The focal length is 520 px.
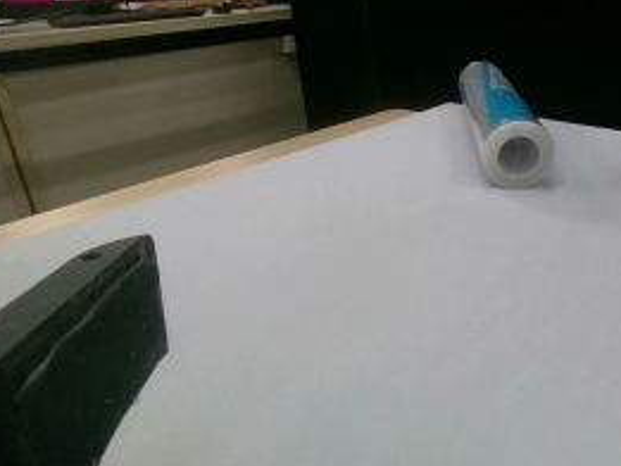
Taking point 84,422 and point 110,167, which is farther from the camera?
point 110,167

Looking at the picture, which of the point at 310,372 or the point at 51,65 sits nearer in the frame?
the point at 310,372

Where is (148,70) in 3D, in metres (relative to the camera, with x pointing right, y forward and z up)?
(-0.473, 1.564, 0.483)

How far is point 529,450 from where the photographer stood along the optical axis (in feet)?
0.661

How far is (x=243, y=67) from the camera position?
5.820 feet

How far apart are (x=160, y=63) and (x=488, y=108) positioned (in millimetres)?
1342

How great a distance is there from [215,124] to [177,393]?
62.87 inches

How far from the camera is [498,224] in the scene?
1.258ft

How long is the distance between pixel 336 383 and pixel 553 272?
166 mm

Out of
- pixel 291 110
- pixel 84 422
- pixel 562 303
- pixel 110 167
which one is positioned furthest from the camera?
pixel 291 110

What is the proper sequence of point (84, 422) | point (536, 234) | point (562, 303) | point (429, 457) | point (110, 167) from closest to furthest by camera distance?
point (84, 422) → point (429, 457) → point (562, 303) → point (536, 234) → point (110, 167)

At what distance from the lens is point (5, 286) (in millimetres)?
353

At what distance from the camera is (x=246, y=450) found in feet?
0.708

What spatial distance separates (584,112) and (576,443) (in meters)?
0.802

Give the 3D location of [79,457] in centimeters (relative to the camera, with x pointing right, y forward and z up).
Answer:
(-2.9, 6.8, -2.8)

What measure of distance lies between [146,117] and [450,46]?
962 millimetres

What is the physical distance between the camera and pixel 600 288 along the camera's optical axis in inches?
11.67

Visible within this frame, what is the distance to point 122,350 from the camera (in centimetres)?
7.8

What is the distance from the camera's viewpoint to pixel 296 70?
1920 mm

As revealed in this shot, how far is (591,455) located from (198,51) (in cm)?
165.7

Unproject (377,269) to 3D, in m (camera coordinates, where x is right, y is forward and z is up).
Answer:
(0.044, 0.337, -0.024)

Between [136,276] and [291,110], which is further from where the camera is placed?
[291,110]

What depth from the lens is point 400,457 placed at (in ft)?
0.673
